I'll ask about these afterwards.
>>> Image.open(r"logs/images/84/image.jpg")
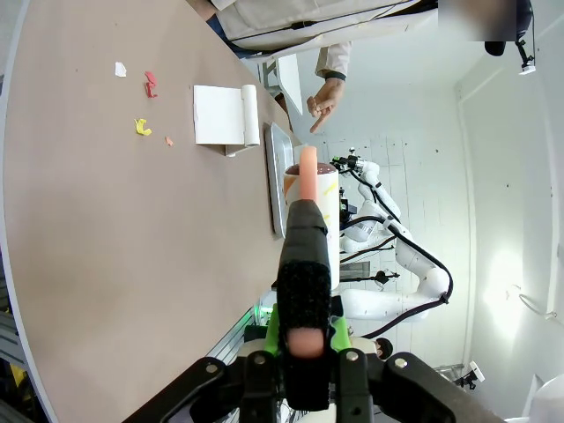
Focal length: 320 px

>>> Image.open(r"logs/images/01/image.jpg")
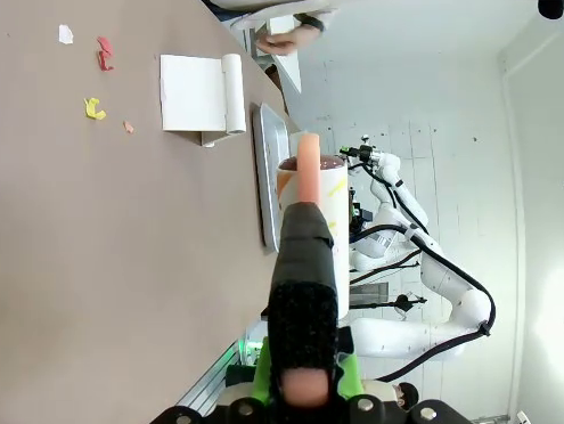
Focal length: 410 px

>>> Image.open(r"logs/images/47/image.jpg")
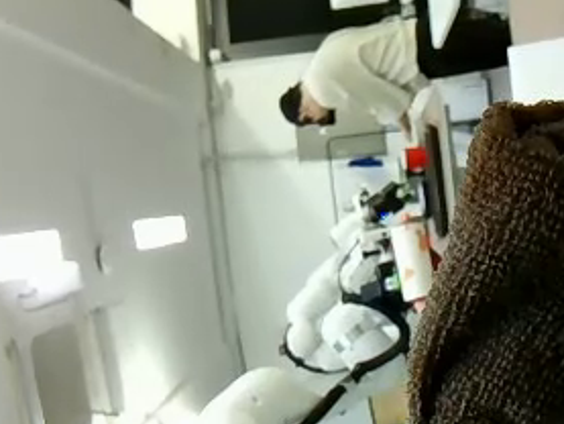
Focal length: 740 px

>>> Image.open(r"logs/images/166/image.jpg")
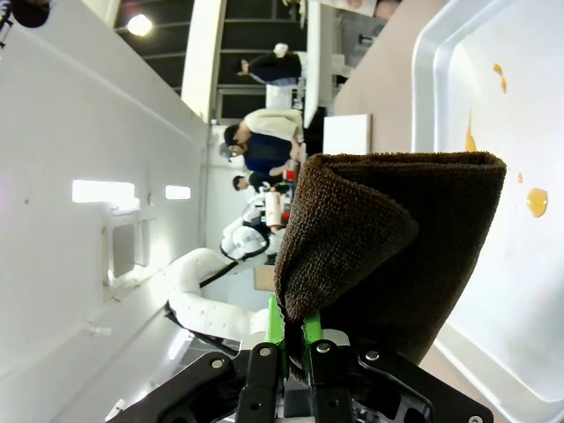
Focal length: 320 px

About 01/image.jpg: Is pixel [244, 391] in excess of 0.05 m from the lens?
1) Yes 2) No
1)
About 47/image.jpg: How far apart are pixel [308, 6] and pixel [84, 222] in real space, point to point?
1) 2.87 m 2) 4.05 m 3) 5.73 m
1)
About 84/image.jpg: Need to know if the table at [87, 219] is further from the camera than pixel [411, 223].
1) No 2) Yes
1)
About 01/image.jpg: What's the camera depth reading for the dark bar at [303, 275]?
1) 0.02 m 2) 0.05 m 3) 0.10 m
3)
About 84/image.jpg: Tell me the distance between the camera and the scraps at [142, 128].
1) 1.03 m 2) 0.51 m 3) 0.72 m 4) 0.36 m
4)
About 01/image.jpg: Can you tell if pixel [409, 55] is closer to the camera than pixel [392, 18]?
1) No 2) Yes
1)
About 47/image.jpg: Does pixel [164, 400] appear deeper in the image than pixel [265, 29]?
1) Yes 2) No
2)
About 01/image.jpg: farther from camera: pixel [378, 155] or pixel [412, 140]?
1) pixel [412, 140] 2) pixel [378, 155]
1)
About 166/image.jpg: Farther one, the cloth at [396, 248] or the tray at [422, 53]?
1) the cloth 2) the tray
2)
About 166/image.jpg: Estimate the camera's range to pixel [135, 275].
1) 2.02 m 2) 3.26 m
2)
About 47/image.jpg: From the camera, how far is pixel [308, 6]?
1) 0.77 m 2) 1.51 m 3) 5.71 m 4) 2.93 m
3)
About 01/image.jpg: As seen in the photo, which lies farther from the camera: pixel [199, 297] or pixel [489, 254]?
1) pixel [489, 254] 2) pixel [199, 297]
1)
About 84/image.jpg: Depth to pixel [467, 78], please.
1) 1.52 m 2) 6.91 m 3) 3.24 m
3)
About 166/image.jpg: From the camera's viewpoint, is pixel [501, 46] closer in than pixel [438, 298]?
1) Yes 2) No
2)
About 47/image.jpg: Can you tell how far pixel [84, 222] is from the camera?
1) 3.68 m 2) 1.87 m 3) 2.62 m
1)
